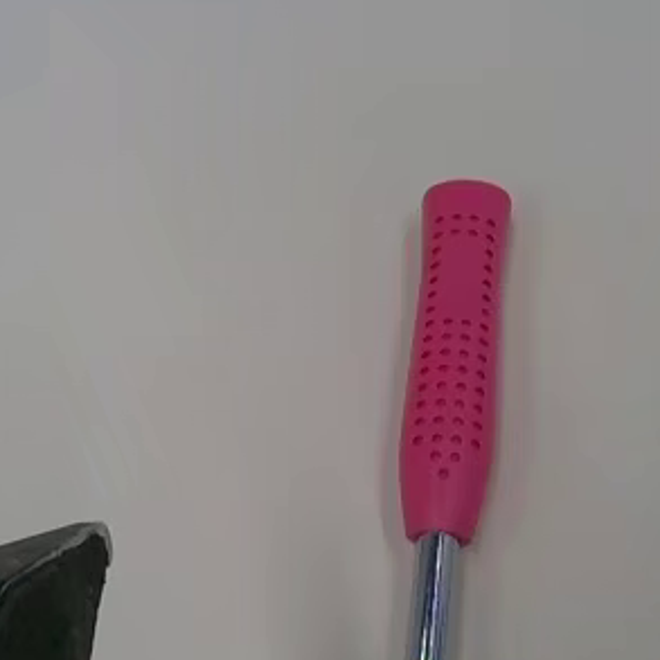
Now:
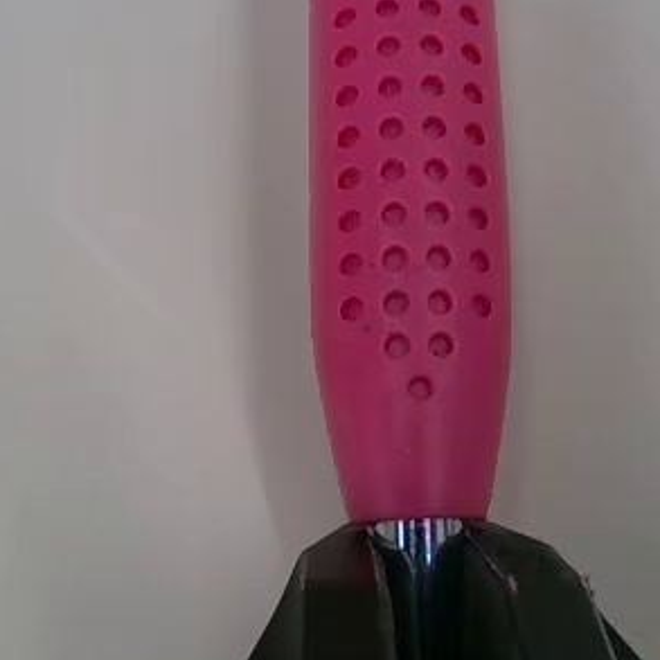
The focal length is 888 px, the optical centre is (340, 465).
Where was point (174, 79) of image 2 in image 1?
[520, 316]
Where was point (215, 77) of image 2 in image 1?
[543, 316]
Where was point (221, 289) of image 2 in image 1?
[546, 418]
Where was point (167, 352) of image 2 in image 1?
[515, 448]
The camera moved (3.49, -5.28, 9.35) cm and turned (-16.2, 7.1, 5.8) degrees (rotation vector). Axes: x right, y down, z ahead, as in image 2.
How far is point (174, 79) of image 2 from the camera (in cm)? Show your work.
Match in image 1: (520, 316)
Lens distortion: small
Without the rotation = (520, 316) rotated by (16.2, -7.1, -5.8) degrees = (388, 29)
Parallax in x = 388 - 174 = 214 px
Pixels from centre = 388 - 340 = 48 px
Depth = (focal length · move right - pixels from centre · move ahead) / parallax = (888 · 3.49 - 48 · 9.35) / 214 = (3099.12 - 448.8) / 214 = 2650.32 / 214 = 12.4 cm
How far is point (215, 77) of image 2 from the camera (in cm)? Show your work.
Match in image 1: (543, 316)
Lens distortion: small
Without the rotation = (543, 316) rotated by (16.2, -7.1, -5.8) degrees = (413, 27)
Parallax in x = 413 - 215 = 198 px
Pixels from centre = 413 - 340 = 73 px
Depth = (focal length · move right - pixels from centre · move ahead) / parallax = (888 · 3.49 - 73 · 9.35) / 198 = (3099.12 - 682.55) / 198 = 2416.57 / 198 = 12.2 cm
